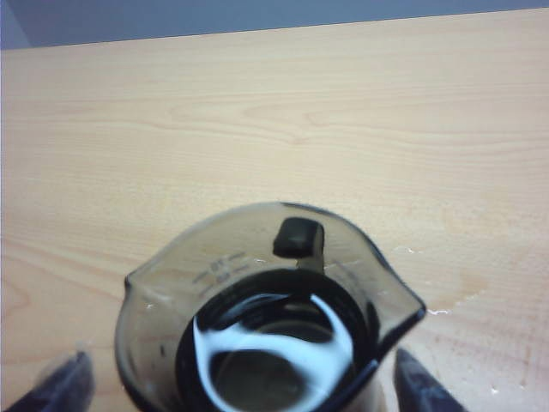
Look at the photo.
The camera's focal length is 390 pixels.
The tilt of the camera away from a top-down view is 51 degrees.
